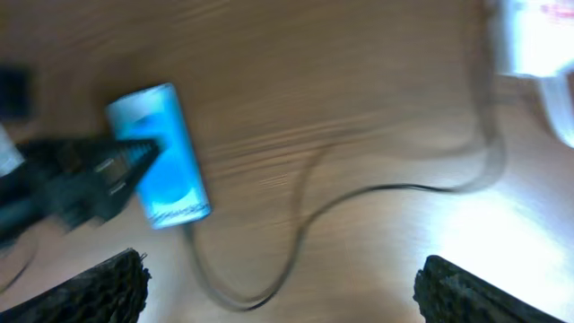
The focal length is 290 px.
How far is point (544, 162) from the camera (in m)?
0.306
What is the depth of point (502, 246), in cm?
32.7
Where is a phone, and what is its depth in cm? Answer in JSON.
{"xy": [144, 113], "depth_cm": 32.7}
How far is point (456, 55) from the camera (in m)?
0.295
